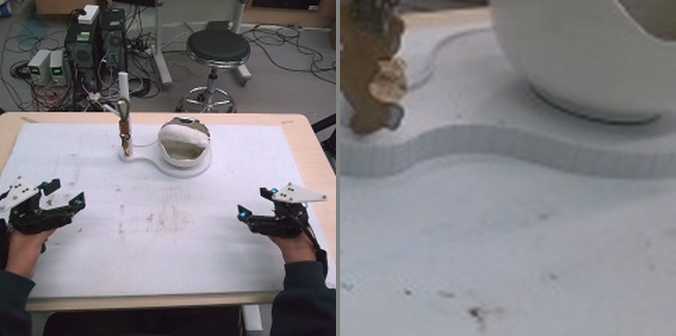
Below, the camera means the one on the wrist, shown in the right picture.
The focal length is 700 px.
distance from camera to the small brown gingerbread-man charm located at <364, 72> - 300 millimetres
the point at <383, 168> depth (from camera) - 307 millimetres
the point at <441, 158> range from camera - 333 millimetres
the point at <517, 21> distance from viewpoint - 347 millimetres
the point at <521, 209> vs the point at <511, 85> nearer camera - the point at <521, 209>
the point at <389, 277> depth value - 249 millimetres
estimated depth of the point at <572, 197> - 330 millimetres
